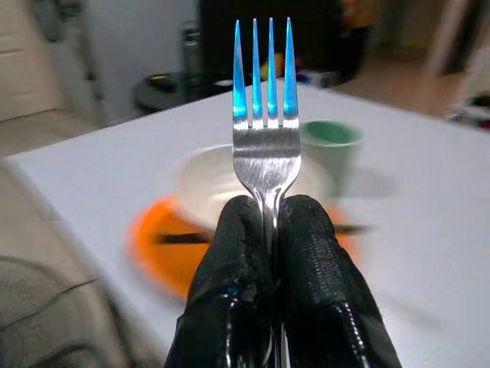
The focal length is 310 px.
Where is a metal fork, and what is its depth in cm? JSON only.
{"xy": [266, 145], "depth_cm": 11.6}
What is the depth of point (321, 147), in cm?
33.9
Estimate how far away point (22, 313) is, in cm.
88.9
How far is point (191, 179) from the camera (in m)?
0.313
